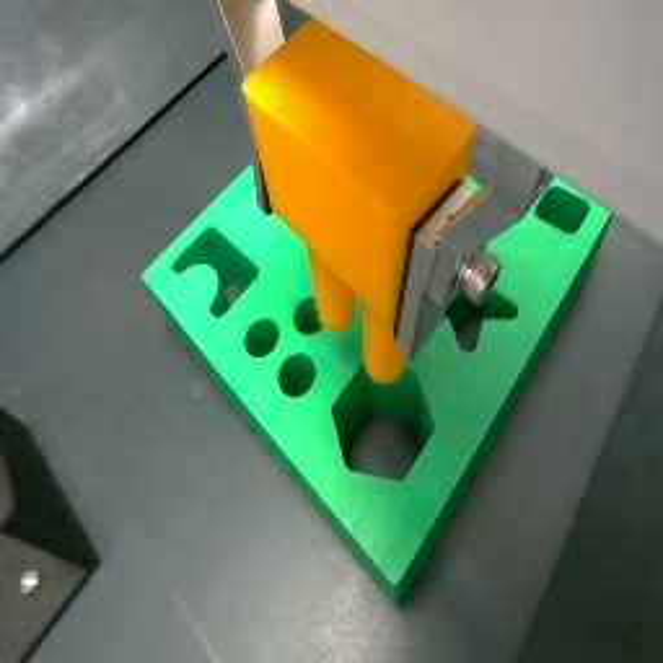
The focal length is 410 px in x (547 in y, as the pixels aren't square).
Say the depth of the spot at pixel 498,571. The distance from the camera to the spot at pixel 498,571 is 8.5 in.
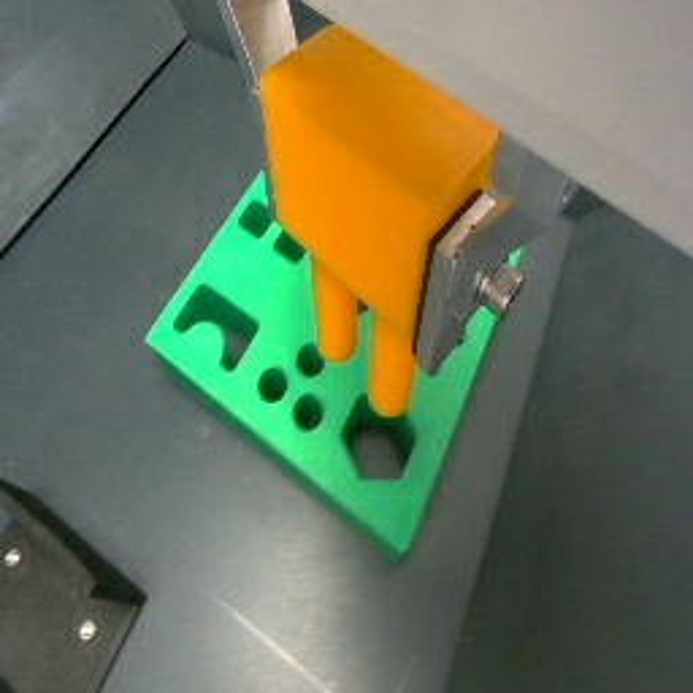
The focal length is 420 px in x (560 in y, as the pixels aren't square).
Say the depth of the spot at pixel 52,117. The distance from the camera to the spot at pixel 52,117 is 17.6 in.
